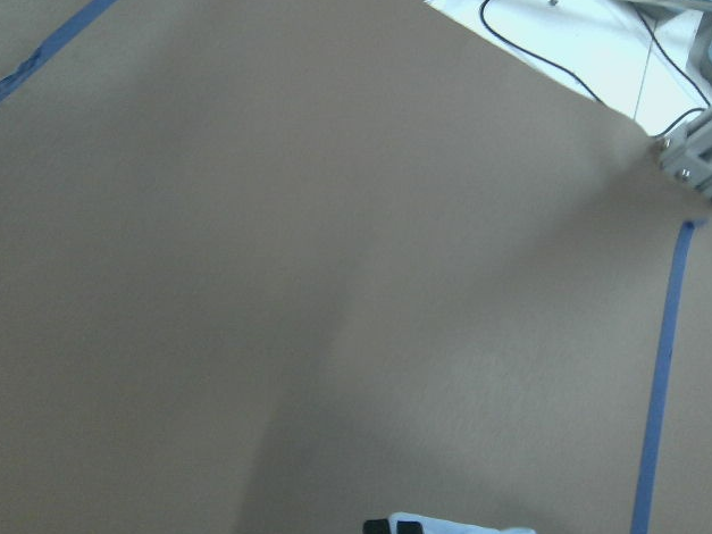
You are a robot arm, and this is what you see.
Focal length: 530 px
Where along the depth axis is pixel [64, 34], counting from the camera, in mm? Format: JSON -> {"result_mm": 294}
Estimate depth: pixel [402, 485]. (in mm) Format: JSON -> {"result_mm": 247}
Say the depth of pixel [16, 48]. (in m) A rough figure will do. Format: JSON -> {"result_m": 0.28}
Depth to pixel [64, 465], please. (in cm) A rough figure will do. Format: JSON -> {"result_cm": 21}
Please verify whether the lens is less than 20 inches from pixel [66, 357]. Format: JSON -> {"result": true}
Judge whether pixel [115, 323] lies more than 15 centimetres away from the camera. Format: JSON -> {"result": true}
